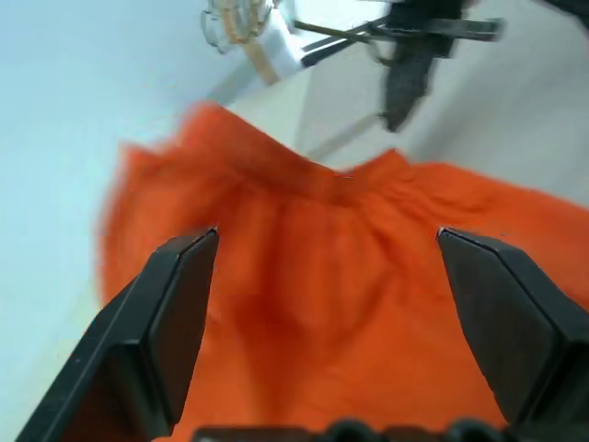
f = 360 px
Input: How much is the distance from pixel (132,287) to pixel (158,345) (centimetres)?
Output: 1.3 centimetres
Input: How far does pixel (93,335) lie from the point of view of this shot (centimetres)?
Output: 6.2 centimetres
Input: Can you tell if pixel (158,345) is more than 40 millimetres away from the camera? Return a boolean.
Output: True
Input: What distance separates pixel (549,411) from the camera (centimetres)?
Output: 6.4 centimetres
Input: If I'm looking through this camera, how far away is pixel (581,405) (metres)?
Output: 0.060 metres
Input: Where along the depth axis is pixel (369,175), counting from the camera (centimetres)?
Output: 34.9 centimetres
